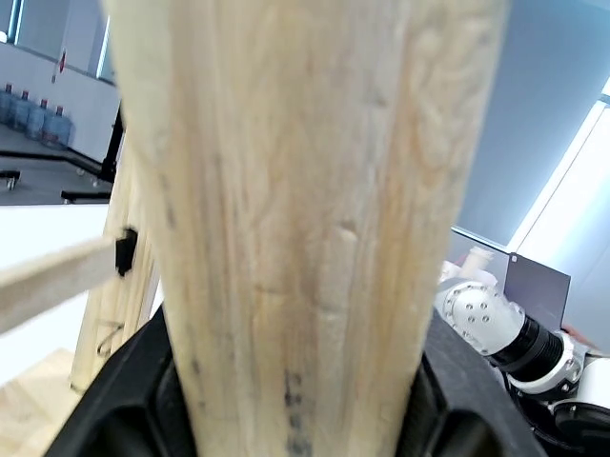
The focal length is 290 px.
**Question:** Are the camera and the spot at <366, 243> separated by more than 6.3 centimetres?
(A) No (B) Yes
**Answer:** (A)

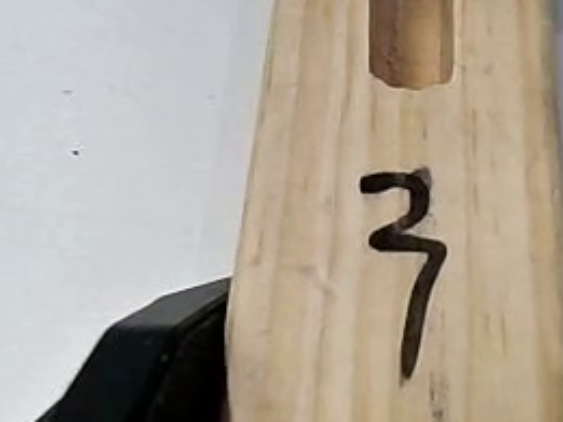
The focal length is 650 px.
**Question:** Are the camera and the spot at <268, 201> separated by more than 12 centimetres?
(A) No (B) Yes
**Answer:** (A)

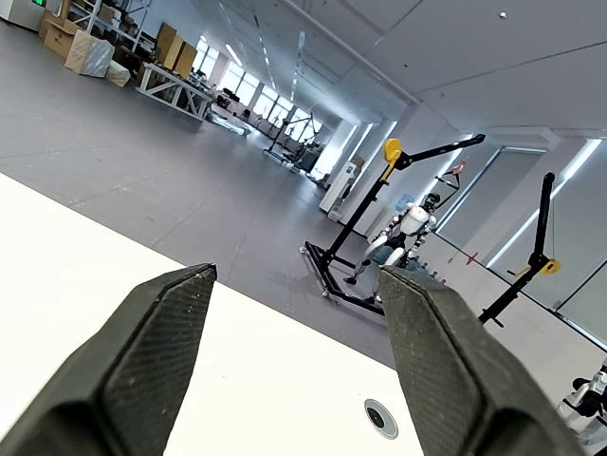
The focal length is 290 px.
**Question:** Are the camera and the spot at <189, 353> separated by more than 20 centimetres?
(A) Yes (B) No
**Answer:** (B)

